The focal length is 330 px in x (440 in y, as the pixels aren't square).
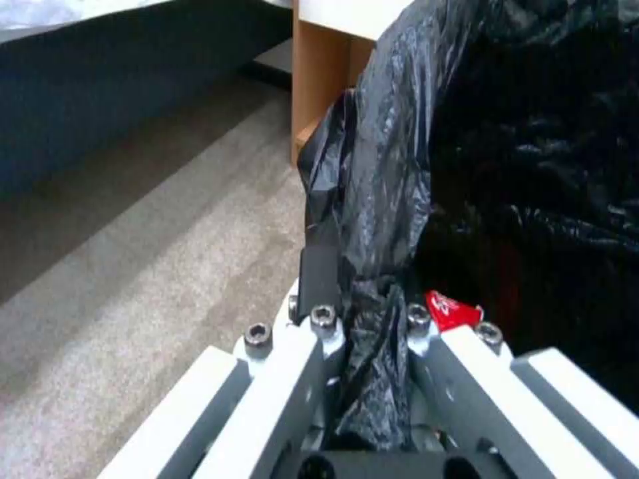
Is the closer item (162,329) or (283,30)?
(162,329)

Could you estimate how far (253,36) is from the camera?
0.73m

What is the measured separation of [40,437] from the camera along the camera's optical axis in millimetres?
426

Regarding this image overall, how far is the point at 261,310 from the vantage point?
1.870ft

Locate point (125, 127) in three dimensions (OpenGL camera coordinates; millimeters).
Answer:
(-312, 135, -523)

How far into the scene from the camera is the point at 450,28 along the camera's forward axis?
13.6cm

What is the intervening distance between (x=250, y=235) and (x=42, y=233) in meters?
0.41

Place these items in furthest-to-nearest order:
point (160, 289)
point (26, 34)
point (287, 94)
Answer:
point (287, 94) > point (160, 289) > point (26, 34)

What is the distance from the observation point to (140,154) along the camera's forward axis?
83.7 cm

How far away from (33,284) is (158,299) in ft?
0.73

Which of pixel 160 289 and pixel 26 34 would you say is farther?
pixel 160 289

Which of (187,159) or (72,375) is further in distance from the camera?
(187,159)

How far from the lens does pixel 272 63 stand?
1148mm

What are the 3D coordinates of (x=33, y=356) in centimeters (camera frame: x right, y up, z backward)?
(-43.5, -13.5, -49.2)

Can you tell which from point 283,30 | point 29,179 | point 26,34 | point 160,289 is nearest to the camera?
point 26,34

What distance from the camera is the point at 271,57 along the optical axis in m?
1.16

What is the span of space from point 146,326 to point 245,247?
0.678 ft

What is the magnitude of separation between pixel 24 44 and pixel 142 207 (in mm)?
358

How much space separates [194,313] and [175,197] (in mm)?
273

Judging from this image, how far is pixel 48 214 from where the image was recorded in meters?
0.68

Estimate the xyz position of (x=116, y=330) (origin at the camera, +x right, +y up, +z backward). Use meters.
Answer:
(-0.330, -0.114, -0.528)

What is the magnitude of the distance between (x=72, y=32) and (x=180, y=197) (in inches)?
13.75

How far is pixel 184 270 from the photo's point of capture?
614 mm
